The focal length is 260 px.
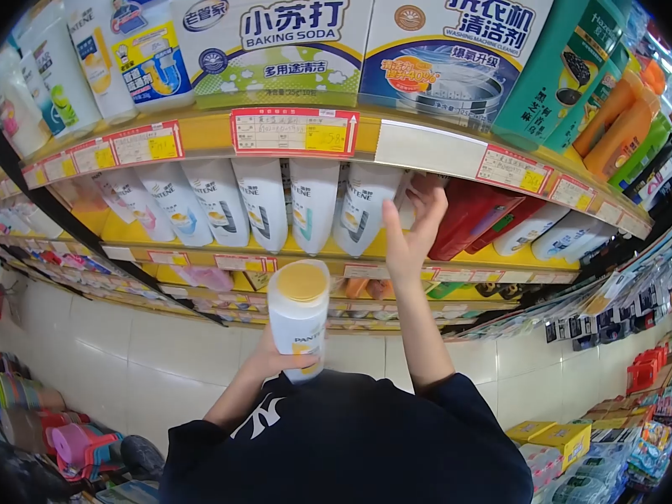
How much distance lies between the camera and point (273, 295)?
0.721 ft

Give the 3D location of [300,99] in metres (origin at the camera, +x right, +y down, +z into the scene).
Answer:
(-0.024, -0.109, 0.158)

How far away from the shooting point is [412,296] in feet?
0.987

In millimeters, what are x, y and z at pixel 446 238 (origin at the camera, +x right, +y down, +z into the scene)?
(170, -21, 369)

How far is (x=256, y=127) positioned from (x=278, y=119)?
18 millimetres

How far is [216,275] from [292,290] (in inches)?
15.83

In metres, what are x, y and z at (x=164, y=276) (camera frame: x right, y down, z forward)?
(-0.514, 0.072, 0.644)

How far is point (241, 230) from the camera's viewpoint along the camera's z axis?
14.80 inches

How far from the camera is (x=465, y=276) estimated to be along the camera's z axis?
1.475ft

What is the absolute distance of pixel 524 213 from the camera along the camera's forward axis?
300mm

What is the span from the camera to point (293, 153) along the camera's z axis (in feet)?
0.625

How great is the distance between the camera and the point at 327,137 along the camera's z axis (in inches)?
7.09

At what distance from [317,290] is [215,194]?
18.0 cm

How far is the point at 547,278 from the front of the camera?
0.471 m

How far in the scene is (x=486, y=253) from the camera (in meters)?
0.443

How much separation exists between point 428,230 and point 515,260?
307mm
